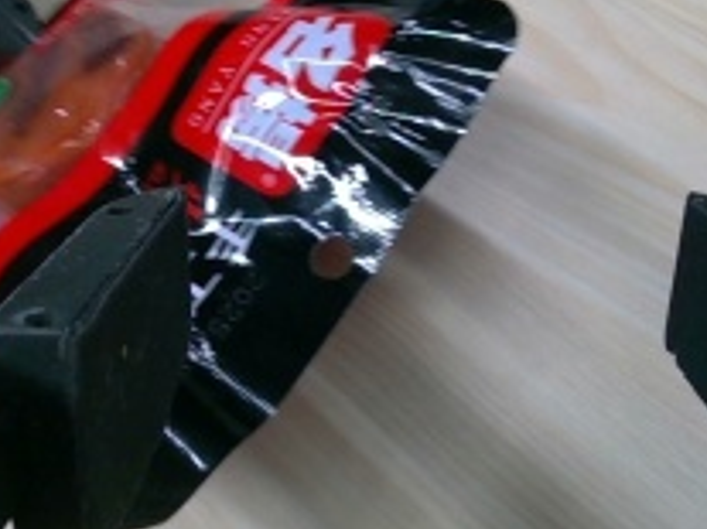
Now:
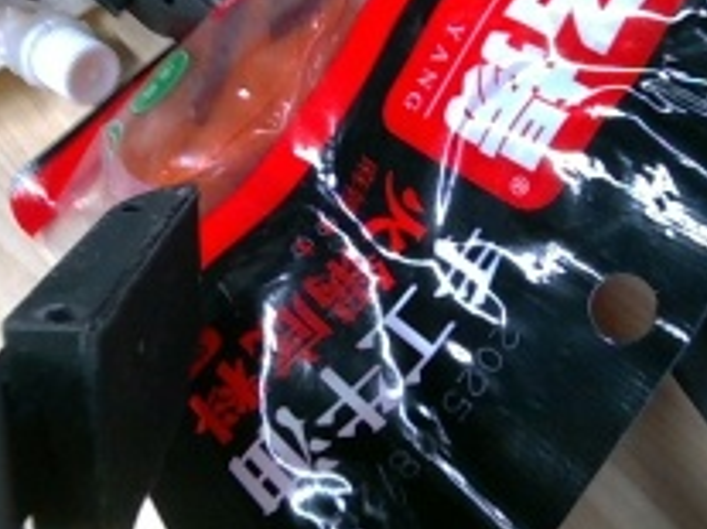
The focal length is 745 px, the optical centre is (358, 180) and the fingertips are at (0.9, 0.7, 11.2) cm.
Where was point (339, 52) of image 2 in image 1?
[140, 84]
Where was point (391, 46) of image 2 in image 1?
[179, 80]
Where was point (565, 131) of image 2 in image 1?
[300, 143]
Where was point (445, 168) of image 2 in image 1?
[217, 168]
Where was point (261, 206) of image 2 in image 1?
[72, 199]
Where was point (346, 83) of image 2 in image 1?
[145, 107]
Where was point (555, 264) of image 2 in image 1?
[290, 231]
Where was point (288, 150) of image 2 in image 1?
[96, 156]
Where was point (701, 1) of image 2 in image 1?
[386, 60]
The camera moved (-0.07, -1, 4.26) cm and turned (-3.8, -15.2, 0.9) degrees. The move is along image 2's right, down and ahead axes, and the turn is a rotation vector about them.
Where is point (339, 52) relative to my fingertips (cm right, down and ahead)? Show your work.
Match in image 1: (140, 84)
Lens distortion: small, but the shift is too small to rely on once the turn is undone
Estimated depth ≈ 12.3 cm
Right of the camera = (x − centre x) × depth / focal length = (339 − 358) × 12.3 / 745 = -0.3 cm
Down from the camera = (y − centre y) × depth / focal length = (52 − 180) × 12.3 / 745 = -2.1 cm
From the fingertips = (right, down, depth) − fingertips = (-0.3, -2.1, 12.3) − (0.9, 0.7, 11.2) = (-1.2, -2.8, 1.1) cm
Would closing now pinch that exact spot? no
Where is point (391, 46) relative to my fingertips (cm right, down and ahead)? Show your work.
Match in image 1: (179, 80)
Lens distortion: small, but the shift is too small to rely on once the turn is undone
Estimated depth ≈ 11.7 cm
Right of the camera = (x − centre x) × depth / focal length = (391 − 358) × 11.7 / 745 = 0.5 cm
Down from the camera = (y − centre y) × depth / focal length = (46 − 180) × 11.7 / 745 = -2.1 cm
From the fingertips = (right, down, depth) − fingertips = (0.5, -2.1, 11.7) − (0.9, 0.7, 11.2) = (-0.4, -2.8, 0.5) cm
Would closing now pinch that exact spot? no
